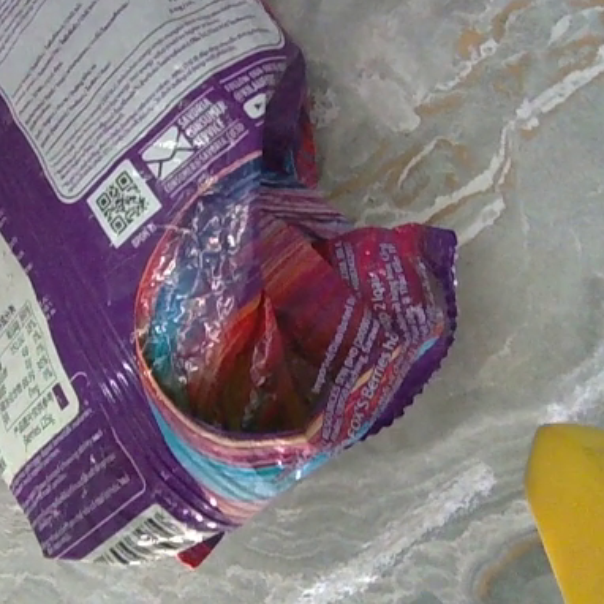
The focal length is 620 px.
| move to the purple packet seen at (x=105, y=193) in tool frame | left by 0.8 inches, up by 1.1 inches, forward by 1.4 inches |
